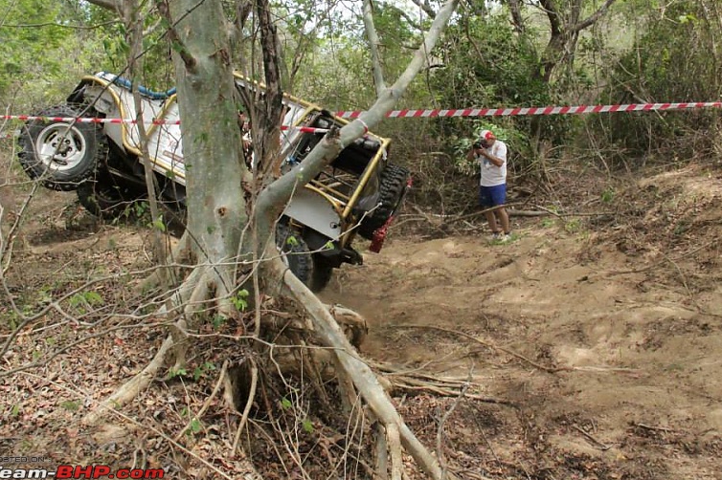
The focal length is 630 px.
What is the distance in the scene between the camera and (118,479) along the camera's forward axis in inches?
120

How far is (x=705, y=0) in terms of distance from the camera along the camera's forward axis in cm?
928

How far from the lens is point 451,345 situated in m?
5.91

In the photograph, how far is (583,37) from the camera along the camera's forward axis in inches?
429

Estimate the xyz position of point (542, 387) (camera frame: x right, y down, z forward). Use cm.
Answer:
(143, 117, 495)

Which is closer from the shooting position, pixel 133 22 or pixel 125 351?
pixel 133 22

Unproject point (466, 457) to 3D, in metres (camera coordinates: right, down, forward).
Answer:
(0.72, 1.49, 4.31)

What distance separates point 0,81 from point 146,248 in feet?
26.4

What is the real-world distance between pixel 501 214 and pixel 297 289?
5242 mm

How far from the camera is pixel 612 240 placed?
7.49 meters

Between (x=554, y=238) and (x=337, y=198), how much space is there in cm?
329

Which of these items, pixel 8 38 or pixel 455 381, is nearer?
pixel 455 381

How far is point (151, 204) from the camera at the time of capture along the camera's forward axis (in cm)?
388

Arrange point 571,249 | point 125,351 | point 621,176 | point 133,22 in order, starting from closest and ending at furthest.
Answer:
point 133,22 → point 125,351 → point 571,249 → point 621,176

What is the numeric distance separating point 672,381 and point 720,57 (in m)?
6.63

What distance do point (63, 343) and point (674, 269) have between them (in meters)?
5.62

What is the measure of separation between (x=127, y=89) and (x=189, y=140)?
315cm

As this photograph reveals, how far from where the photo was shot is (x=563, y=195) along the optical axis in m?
9.85

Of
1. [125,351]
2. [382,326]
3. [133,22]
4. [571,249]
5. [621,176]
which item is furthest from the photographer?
[621,176]

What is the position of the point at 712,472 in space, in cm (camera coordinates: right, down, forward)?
(212, 141, 378)

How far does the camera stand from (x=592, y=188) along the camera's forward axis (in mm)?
9661

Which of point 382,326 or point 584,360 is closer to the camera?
point 584,360

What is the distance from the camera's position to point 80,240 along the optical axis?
24.8 ft
